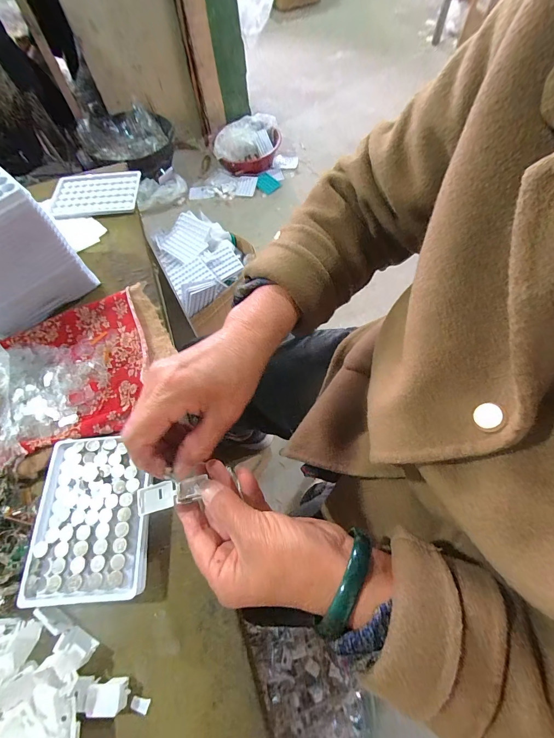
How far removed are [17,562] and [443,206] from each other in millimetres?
398

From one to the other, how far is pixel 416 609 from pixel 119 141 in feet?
6.166

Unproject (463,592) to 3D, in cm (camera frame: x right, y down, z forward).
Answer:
(11.3, 13.6, 19.2)

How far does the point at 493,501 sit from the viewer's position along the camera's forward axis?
16.6 centimetres

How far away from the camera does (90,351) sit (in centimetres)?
35.0

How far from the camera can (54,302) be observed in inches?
15.15

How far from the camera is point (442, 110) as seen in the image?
0.673 ft

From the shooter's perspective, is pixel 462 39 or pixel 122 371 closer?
pixel 122 371

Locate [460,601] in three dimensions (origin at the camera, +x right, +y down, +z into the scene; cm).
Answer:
(10.7, 13.6, 18.5)

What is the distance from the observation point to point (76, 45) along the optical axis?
1.372 metres

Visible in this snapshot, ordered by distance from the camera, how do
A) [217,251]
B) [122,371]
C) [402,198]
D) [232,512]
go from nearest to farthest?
[232,512], [402,198], [122,371], [217,251]

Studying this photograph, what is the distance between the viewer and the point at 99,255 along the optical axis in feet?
1.428

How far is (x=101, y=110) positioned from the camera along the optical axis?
1597 millimetres

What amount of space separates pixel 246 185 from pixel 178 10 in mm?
623

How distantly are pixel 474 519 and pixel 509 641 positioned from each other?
0.074 meters

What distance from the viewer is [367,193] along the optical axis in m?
0.277

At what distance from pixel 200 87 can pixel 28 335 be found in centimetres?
171.8

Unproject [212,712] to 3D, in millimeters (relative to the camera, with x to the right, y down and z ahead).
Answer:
(-45, 243, 224)

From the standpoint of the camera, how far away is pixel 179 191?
4.952 ft

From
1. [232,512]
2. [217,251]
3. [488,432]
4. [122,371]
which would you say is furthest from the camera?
[217,251]

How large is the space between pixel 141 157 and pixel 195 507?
5.704ft

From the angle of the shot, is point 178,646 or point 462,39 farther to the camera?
point 462,39

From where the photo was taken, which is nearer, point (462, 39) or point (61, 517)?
point (61, 517)
